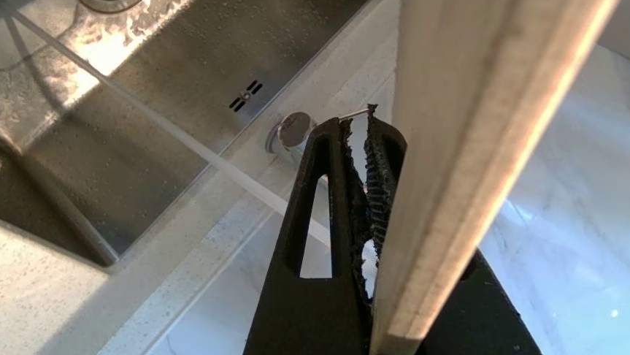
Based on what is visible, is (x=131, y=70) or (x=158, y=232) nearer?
(x=158, y=232)

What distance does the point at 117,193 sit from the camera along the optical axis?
21.76 inches

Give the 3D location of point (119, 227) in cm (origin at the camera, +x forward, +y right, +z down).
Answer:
(53.8, -22.4, 5.6)

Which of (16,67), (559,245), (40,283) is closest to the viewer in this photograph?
(40,283)

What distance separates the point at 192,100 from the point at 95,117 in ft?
0.404

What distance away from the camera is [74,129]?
0.582 m

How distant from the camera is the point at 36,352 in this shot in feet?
1.541

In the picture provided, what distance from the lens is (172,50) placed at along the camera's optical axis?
0.617m

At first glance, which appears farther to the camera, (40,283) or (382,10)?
(382,10)

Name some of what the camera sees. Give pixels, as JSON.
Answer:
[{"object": "board", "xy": [502, 70]}, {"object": "stream", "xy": [160, 122]}]

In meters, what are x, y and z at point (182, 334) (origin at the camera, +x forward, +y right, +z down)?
(0.578, -0.161, 0.189)

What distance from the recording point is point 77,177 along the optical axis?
56.0 centimetres

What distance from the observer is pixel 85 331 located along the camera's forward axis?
52.1 cm

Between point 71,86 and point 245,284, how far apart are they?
0.329 m

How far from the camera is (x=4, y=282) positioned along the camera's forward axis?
381 millimetres

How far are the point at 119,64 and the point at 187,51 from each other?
90mm

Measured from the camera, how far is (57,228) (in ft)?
1.532

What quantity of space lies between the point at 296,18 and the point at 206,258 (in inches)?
13.36
